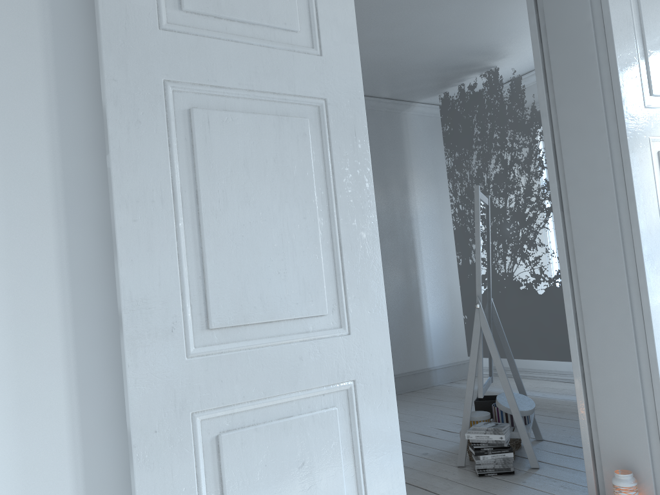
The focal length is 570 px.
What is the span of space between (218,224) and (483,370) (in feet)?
7.22

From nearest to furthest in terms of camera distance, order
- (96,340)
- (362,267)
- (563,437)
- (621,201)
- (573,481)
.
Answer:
(96,340), (362,267), (621,201), (573,481), (563,437)

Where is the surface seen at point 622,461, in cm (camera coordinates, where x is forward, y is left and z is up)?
(231, -118, -82)

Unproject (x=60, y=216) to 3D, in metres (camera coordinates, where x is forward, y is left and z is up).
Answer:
(1.17, 0.55, 0.08)

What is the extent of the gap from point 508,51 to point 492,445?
3248 mm

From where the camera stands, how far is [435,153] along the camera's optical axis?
5939 millimetres

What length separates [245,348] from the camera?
1280 mm

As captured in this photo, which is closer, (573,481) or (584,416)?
(584,416)

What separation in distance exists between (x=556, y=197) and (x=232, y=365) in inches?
71.3

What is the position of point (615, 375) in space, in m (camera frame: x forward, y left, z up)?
(2.32, -1.16, -0.48)

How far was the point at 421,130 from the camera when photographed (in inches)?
231

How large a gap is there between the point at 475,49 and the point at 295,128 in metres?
3.65

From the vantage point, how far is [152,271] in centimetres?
118

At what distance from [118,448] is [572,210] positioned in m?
2.03

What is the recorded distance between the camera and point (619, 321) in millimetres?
2292

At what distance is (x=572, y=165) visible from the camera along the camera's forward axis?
95.8 inches

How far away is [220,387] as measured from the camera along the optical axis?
124cm

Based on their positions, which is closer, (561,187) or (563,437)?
(561,187)

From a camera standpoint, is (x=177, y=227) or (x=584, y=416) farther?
(x=584, y=416)

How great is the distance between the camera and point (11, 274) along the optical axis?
1.11 m

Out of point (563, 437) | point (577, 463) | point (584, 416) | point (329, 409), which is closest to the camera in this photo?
point (329, 409)

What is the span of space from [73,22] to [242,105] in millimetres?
392

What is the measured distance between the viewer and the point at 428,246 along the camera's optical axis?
575 centimetres
